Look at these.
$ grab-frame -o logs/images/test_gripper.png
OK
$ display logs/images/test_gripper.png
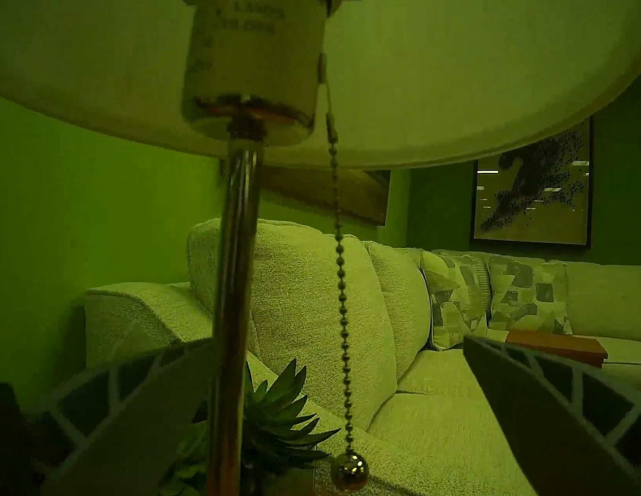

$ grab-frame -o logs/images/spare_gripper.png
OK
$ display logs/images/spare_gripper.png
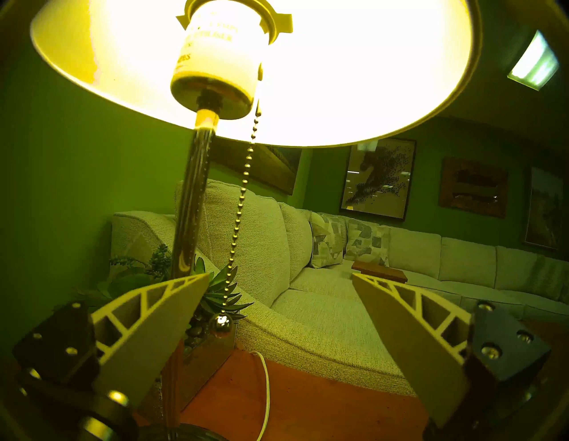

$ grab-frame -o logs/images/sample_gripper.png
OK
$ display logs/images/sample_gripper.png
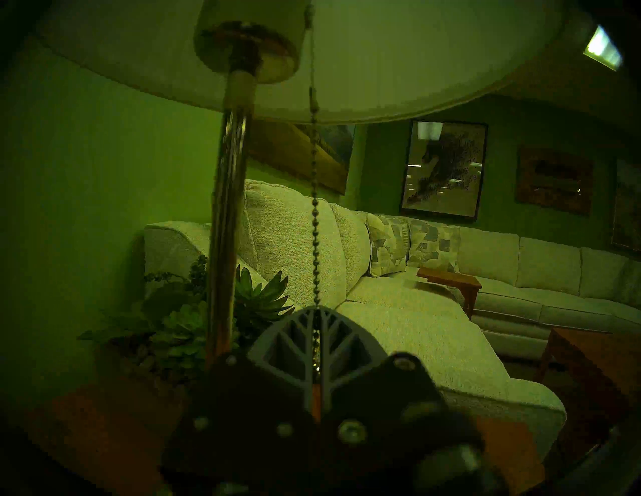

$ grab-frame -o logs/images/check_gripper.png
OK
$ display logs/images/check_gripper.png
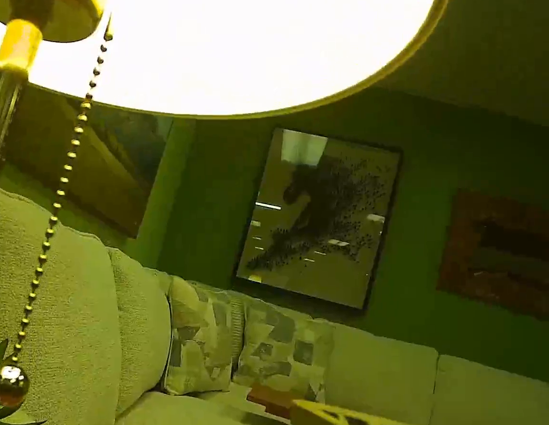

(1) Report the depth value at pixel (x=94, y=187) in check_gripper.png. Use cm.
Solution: around 153 centimeters
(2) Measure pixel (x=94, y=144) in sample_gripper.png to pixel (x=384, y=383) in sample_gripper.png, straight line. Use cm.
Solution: around 68 centimeters
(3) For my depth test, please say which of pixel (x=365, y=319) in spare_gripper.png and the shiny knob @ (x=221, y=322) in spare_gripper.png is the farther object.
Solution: pixel (x=365, y=319) in spare_gripper.png
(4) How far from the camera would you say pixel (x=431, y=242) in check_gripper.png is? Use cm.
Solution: around 292 centimeters
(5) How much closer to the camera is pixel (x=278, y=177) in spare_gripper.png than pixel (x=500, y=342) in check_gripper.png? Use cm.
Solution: 107 centimeters
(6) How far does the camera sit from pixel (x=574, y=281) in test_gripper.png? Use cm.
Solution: around 203 centimeters
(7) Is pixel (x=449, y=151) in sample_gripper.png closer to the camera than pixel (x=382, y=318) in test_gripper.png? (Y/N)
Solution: N
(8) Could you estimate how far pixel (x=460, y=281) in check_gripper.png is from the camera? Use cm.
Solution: around 287 centimeters
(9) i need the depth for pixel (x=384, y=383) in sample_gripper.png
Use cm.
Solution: around 7 centimeters
